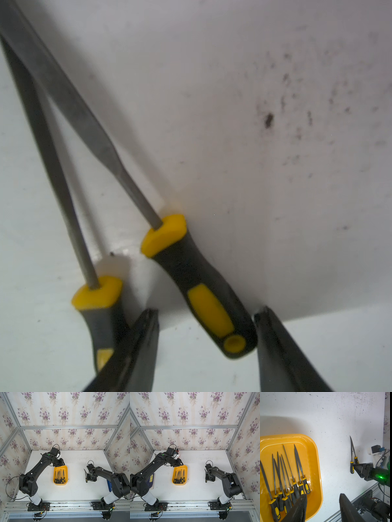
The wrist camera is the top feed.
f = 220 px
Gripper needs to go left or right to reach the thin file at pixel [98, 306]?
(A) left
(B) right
(A) left

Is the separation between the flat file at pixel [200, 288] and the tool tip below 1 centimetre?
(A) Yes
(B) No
(B) No

